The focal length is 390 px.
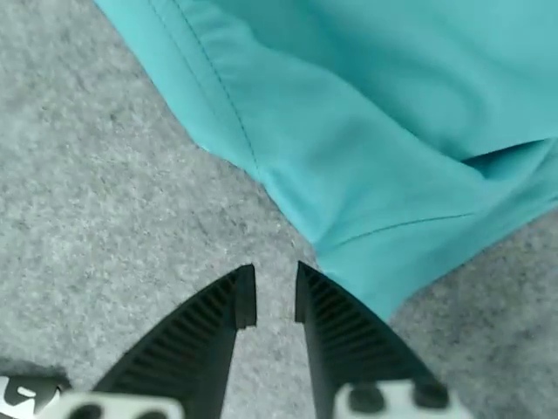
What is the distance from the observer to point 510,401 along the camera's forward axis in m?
0.218

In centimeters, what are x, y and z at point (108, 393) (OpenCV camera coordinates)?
(-3.3, 3.6, 7.8)

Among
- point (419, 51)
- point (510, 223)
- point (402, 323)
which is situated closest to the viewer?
point (419, 51)

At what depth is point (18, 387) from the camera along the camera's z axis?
0.667ft

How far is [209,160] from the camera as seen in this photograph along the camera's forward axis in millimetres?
174

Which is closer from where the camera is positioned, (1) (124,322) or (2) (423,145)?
(2) (423,145)

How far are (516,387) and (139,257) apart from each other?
212mm

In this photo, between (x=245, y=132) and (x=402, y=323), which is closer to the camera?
(x=245, y=132)

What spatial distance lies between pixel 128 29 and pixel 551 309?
0.771 ft

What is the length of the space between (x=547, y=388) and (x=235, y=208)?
19.8cm

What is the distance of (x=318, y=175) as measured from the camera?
0.168m

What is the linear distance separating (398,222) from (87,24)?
0.151 meters

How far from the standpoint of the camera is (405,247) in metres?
0.179

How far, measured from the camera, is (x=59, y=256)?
19.1cm

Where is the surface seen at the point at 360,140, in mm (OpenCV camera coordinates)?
(35, -29, 165)

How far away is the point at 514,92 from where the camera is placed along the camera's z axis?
0.160 metres

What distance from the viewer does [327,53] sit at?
160mm

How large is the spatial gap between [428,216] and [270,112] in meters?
0.082

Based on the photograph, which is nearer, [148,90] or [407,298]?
[148,90]

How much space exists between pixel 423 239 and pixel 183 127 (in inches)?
4.61

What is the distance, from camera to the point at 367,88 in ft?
0.538

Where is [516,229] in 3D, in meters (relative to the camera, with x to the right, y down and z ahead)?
(0.111, 0.009, 0.183)

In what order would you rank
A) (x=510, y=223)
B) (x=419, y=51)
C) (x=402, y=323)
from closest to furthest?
1. (x=419, y=51)
2. (x=510, y=223)
3. (x=402, y=323)
